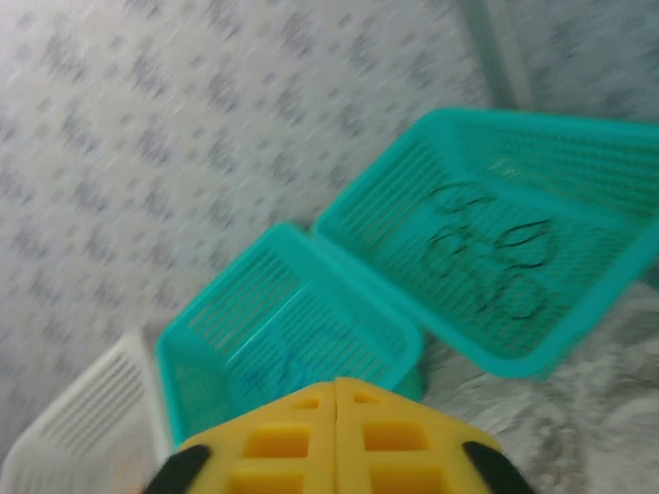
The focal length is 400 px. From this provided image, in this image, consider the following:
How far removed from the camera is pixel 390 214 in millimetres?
581

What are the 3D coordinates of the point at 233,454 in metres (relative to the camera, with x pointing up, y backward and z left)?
(-0.032, -0.062, 0.015)

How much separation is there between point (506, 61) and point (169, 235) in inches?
20.64

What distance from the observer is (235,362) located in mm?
609

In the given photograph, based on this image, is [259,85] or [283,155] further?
[283,155]

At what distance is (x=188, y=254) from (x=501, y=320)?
1.480 feet

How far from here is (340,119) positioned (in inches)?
21.74

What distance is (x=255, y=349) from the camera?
0.602m

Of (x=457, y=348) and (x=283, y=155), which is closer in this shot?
(x=457, y=348)

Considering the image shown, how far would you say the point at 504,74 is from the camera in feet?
1.752

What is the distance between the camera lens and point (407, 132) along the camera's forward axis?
1.851ft

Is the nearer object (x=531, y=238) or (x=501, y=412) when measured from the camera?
(x=501, y=412)

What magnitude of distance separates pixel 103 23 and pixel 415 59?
1.223ft

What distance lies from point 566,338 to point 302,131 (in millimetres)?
408

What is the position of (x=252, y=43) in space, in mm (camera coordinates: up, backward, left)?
(244, -478, 93)

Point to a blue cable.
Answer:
(276, 376)

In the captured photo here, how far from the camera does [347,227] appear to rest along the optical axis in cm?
55.9

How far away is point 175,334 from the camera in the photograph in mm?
579
